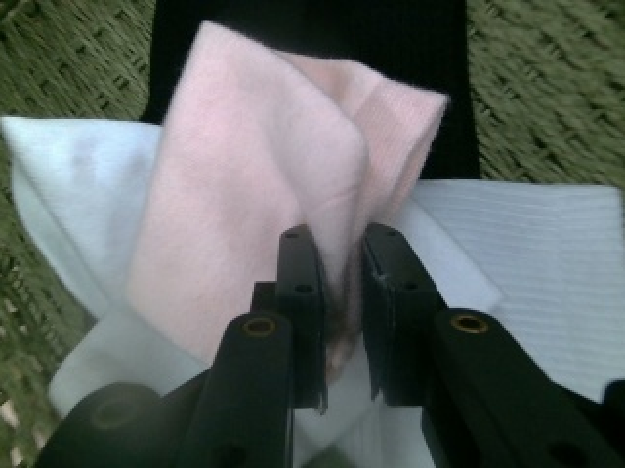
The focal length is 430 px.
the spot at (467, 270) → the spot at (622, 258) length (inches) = 2
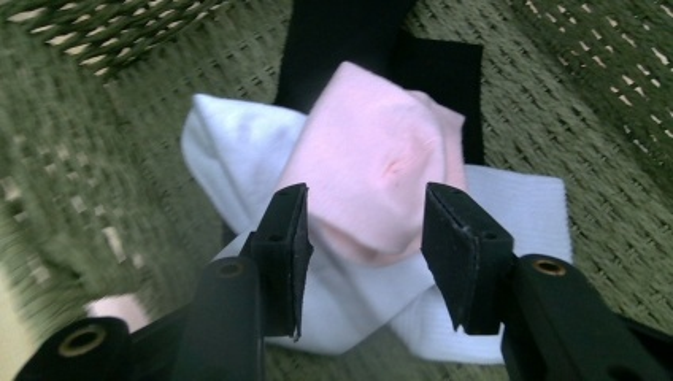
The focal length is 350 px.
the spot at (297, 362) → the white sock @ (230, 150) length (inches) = 5
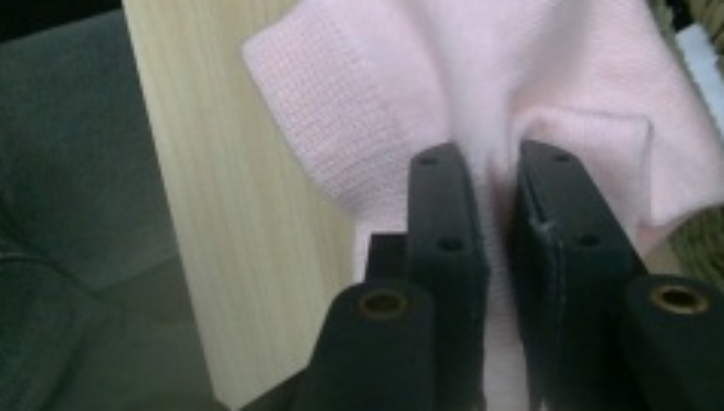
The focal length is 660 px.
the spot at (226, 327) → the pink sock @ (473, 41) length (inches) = 7
